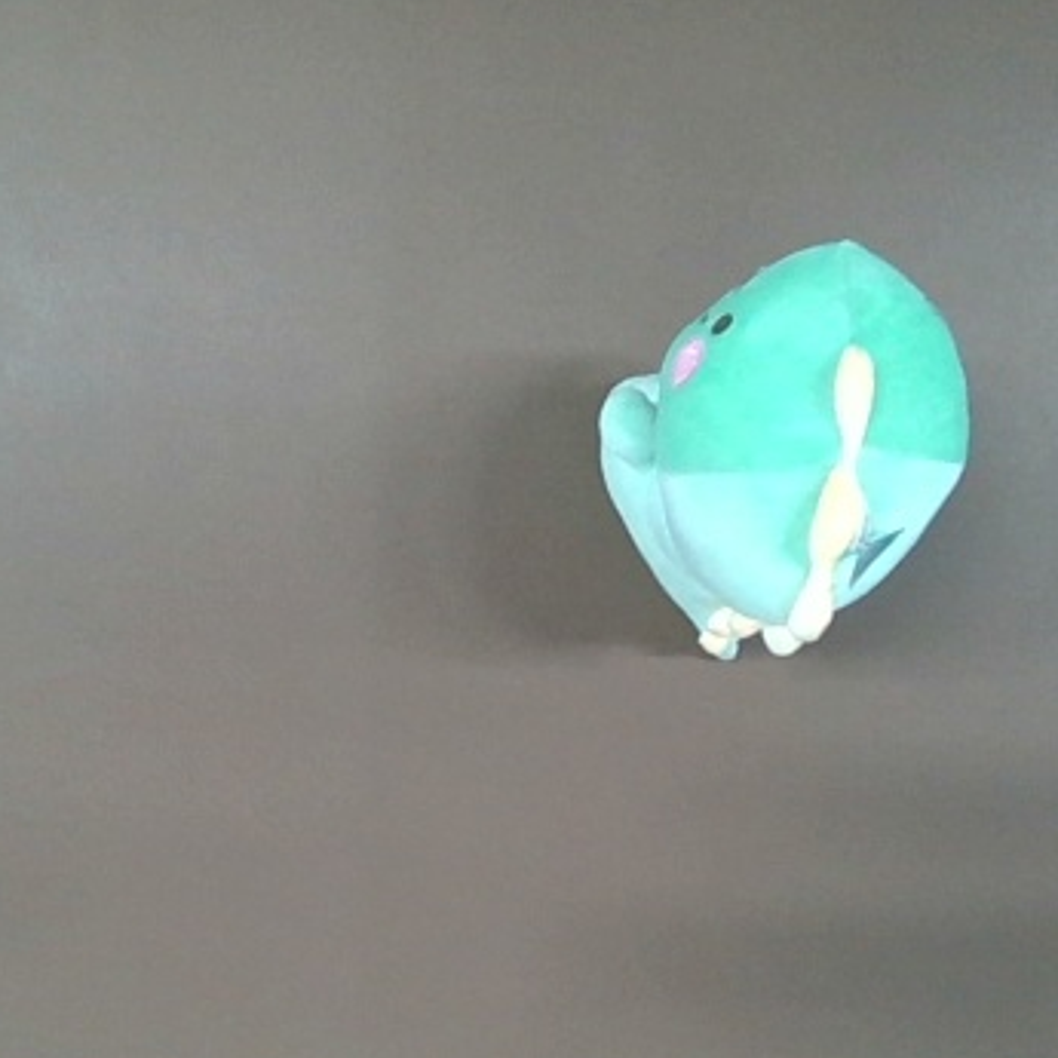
### To pick up the green dinosaur plush, how wide is it across, in m? Leave out the unit.
0.107

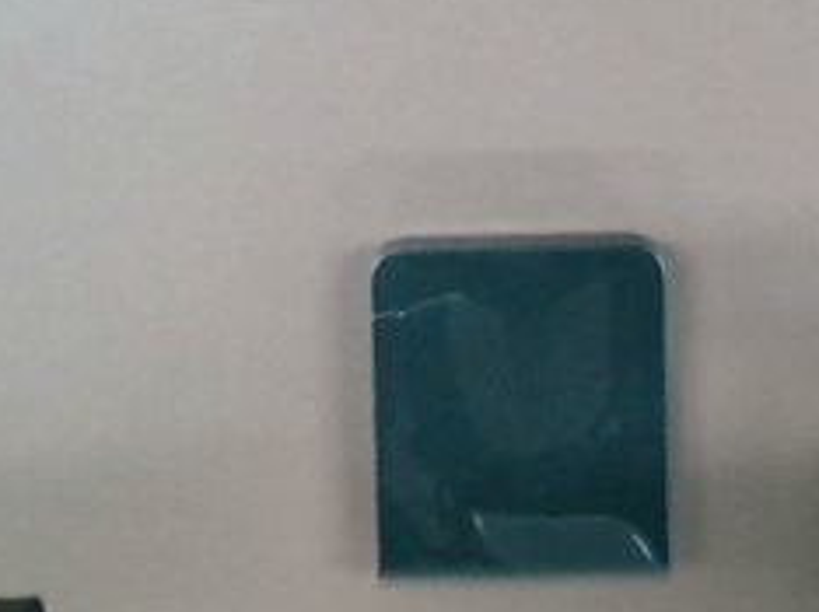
### To pick up the phone, how wide is it across, in m? Leave out the unit.
0.075

